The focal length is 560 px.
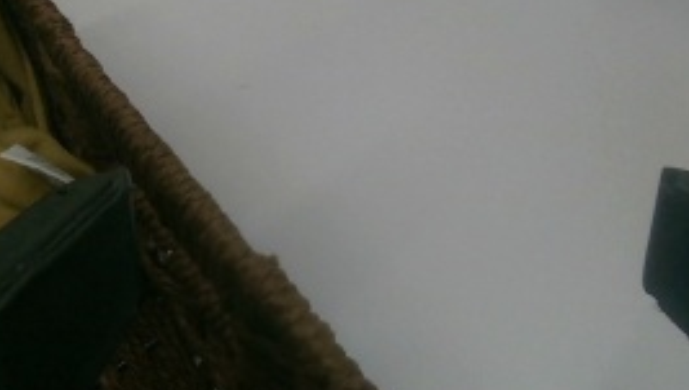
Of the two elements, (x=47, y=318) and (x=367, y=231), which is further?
(x=367, y=231)

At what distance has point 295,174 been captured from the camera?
26.5 cm

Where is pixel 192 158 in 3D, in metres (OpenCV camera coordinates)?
(-0.073, -0.018, 0.266)

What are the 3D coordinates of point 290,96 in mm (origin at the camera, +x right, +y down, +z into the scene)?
(-29, -52, 292)

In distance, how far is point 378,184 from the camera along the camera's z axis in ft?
0.87

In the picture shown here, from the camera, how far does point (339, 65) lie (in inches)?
12.02

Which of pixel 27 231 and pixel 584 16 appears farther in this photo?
pixel 584 16

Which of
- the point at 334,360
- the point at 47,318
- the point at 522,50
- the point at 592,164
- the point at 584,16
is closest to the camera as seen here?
the point at 47,318

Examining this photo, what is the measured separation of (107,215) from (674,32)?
367 millimetres

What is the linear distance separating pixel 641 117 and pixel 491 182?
10.0 centimetres

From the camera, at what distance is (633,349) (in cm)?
23.1

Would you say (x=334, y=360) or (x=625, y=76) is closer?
(x=334, y=360)

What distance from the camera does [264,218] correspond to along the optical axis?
0.25m

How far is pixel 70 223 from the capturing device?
0.07 m

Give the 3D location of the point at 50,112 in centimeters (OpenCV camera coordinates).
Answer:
(-10.7, -3.0, 19.9)

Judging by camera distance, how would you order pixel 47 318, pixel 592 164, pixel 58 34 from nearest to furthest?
pixel 47 318, pixel 58 34, pixel 592 164

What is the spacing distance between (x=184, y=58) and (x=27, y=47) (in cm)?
11.6

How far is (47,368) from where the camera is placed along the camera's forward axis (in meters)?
0.07

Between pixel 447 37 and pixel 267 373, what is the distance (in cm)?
24.5

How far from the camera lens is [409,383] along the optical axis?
0.714ft

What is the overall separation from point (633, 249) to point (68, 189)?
0.806 ft

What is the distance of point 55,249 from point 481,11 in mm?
318

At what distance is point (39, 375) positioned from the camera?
65 mm
